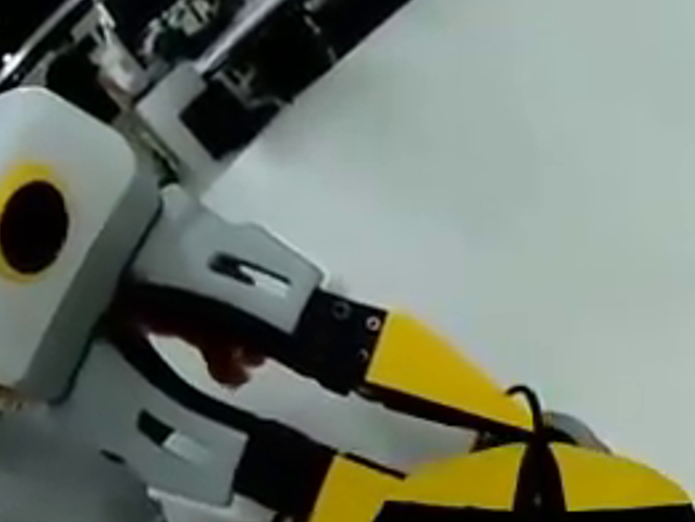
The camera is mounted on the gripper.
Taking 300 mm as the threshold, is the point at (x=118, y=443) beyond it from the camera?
No
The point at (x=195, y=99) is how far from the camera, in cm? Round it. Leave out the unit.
383
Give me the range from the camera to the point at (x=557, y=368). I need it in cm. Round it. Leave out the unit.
18
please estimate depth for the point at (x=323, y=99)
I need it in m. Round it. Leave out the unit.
0.56
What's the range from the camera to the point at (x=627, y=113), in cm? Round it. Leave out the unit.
23
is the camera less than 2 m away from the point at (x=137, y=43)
No
